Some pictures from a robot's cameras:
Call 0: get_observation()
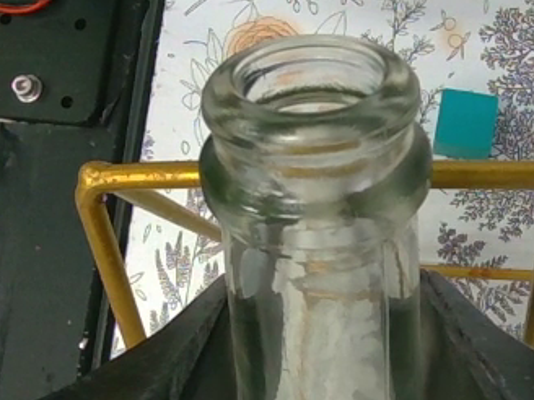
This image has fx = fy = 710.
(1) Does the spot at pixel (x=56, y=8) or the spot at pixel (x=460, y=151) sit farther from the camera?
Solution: The spot at pixel (x=56, y=8).
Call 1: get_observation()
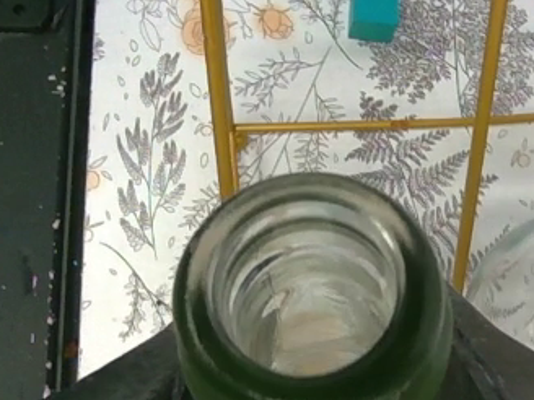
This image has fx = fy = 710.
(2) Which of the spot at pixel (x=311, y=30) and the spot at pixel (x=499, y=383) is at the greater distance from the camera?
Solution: The spot at pixel (x=311, y=30).
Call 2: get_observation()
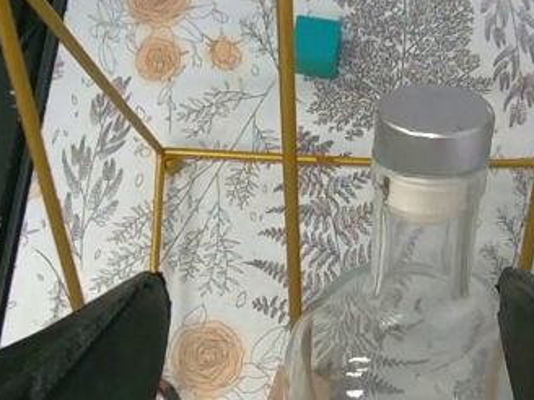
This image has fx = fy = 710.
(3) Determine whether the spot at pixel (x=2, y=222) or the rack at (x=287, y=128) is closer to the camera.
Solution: The rack at (x=287, y=128).
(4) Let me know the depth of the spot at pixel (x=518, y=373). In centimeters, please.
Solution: About 13.1cm.
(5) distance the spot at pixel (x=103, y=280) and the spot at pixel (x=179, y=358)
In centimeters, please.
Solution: About 6.1cm.
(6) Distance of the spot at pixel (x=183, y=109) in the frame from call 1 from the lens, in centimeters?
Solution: About 39.3cm.
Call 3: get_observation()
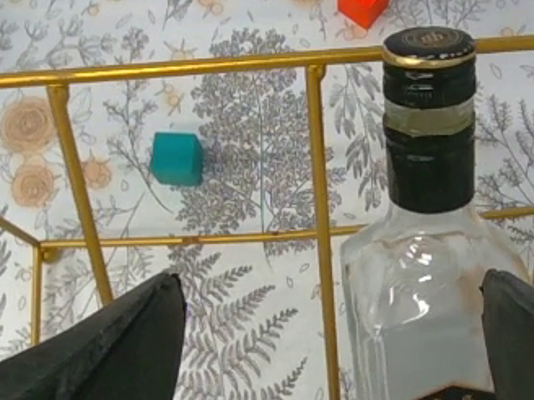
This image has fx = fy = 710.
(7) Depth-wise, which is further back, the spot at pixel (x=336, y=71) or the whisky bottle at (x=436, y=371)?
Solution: The spot at pixel (x=336, y=71).
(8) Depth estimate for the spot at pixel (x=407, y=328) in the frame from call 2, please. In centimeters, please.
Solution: About 21.7cm.
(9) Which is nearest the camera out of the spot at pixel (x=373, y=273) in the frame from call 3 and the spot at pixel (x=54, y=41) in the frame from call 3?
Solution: The spot at pixel (x=373, y=273) in the frame from call 3.
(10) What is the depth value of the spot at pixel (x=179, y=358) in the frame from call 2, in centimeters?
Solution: About 38.5cm.
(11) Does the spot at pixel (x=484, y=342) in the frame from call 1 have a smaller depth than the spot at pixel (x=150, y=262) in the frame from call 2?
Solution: Yes.
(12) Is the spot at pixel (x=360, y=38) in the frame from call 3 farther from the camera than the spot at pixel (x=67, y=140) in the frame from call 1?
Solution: Yes.
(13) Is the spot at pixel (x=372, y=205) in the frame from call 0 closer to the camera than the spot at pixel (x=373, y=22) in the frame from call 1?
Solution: Yes.
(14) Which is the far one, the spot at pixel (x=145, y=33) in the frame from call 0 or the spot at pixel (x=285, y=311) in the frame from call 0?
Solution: The spot at pixel (x=145, y=33) in the frame from call 0.
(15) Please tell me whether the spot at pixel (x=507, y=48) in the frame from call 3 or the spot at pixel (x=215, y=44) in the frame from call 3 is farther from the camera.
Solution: The spot at pixel (x=215, y=44) in the frame from call 3.
